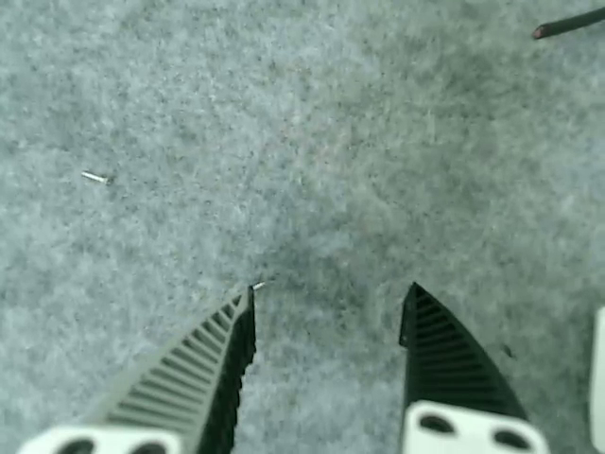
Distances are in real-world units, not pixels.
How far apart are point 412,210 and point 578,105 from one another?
0.182ft

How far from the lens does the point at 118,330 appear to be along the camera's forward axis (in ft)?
0.41

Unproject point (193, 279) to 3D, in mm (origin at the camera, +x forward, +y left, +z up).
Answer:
(124, 31, -15)

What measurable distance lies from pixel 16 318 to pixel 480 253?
0.448 ft

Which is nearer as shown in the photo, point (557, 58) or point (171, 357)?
point (171, 357)

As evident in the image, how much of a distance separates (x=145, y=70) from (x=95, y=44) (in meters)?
0.01

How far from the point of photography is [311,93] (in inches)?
4.73

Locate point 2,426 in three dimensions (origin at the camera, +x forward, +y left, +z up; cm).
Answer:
(12.5, 8.8, -5.8)

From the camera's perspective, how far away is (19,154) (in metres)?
0.12

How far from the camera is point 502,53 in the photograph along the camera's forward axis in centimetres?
12.0

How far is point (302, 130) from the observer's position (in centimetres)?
12.1

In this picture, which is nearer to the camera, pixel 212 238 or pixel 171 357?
pixel 171 357

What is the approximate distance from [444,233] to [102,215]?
0.10m

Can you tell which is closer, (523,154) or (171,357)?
(171,357)

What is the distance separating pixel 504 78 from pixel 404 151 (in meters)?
0.03

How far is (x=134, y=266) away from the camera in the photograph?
123 millimetres

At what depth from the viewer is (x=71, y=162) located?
12.0cm

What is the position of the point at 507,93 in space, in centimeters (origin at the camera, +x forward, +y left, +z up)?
(12.1, -5.9, 3.8)

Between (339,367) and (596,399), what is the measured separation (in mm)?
82

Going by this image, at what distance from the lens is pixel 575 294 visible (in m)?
0.13

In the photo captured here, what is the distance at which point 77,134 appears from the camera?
119mm
